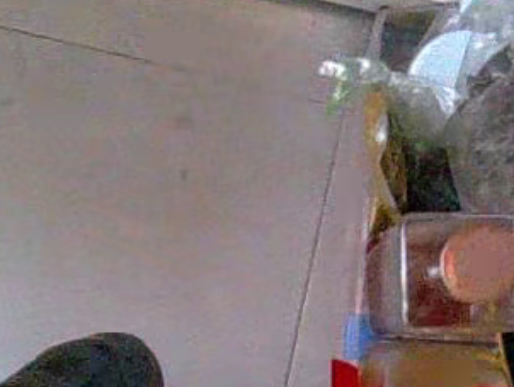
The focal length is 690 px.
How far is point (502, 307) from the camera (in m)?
0.353
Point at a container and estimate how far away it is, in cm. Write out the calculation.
Position in the image: (441, 271)
Edge pixels: (446, 215), (446, 340)
Span in pixels = 340 - 215 = 125 px
Real span ≈ 6.5 cm
Distance = focal length × real span / span in pixels = 690 × 6.5 / 125 = 35.9 cm
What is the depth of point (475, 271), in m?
0.349
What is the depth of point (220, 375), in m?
0.651
